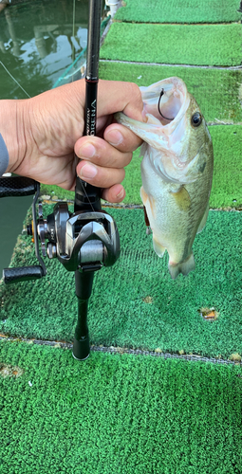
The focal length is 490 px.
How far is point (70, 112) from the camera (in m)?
0.487
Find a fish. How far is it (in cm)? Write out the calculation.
Pixel: (174, 170)
Endpoints: (166, 79), (183, 274)
Span in pixels = √((183 - 166)² + (274 - 79)²) = 196 px
Real span ≈ 19.5 cm
Distance = focal length · real span / span in pixels = 490 · 19.5 / 196 = 48.8 cm
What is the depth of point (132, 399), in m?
0.641
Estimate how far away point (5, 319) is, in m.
0.716
